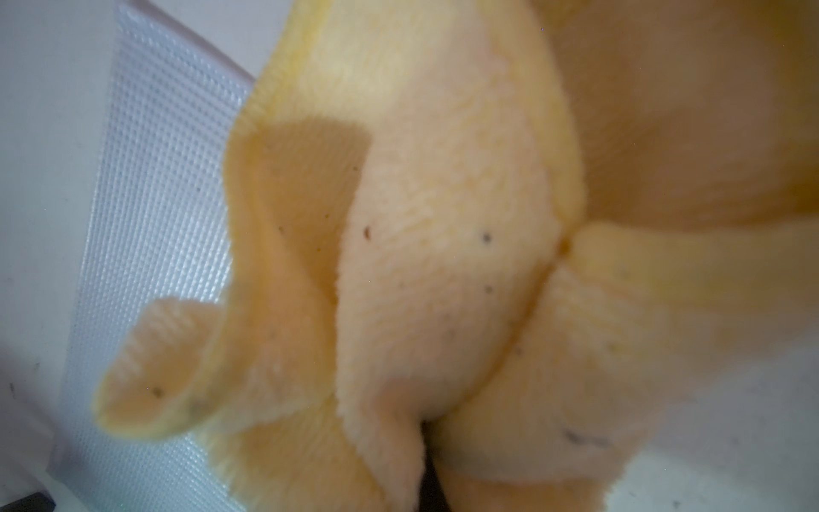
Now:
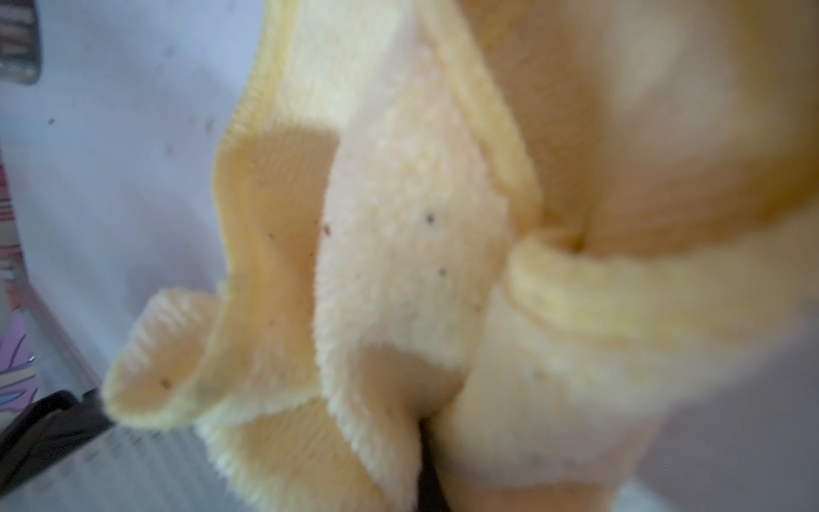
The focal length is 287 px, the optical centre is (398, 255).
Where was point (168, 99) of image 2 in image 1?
out of view
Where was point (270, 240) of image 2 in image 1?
moved
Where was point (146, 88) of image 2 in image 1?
out of view
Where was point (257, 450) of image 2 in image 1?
moved
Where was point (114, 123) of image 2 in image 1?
out of view
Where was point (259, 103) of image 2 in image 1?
moved
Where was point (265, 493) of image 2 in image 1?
moved
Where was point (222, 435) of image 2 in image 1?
moved
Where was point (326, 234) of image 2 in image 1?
moved
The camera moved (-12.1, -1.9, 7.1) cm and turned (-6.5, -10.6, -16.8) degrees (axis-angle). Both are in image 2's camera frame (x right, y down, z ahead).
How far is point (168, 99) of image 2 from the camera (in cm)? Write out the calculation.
In image 1: out of view, so can't triangulate
Estimated depth ≈ 12.9 cm
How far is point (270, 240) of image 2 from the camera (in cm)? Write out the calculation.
In image 1: it moved, so can't triangulate
Estimated depth ≈ 7.5 cm
